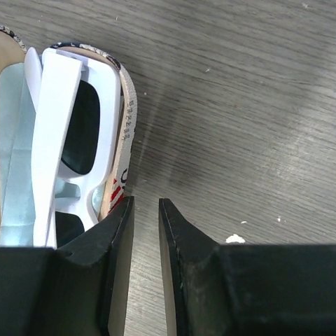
Estimate the distance from the camera to pixel (122, 316). Round it.
Answer: ~11 centimetres
How far does the camera sit from the pale blue cloth near (14, 140)? Round it.
Answer: ~13 centimetres
How far into the scene is pixel (1, 196), counting from the camera? Round it.
Answer: ~14 centimetres
Pixel (82, 156) — depth? Round it.
Answer: ~13 centimetres
Depth order question: does pixel (309, 192) come after pixel (96, 120) going away from the camera?
Answer: Yes
Range to pixel (115, 231)? Round it.
Answer: ~9 centimetres
